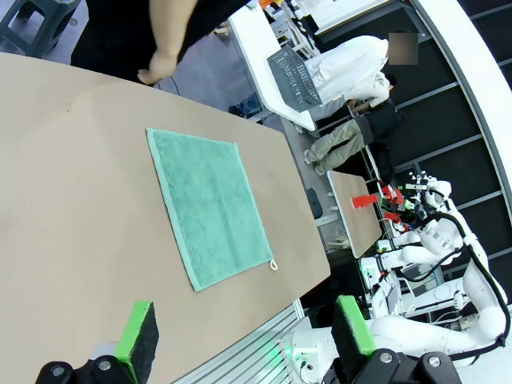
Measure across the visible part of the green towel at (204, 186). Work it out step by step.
Real size ≈ 33.5 cm
Edge pixels: (188, 135), (232, 274)
Size in pixels = √((232 − 188)² + (274 − 135)²) = 146 px
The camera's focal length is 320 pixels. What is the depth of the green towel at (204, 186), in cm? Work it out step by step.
Distance from the camera = focal length × real size ÷ size in pixels = 320 × 33.5 ÷ 146 = 73.4 cm
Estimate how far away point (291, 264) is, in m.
0.955
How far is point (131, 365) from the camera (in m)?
0.104
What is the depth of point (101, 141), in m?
0.518
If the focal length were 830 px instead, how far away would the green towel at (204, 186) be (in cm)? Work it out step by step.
Distance from the camera = focal length × real size ÷ size in pixels = 830 × 33.5 ÷ 146 = 190.4 cm
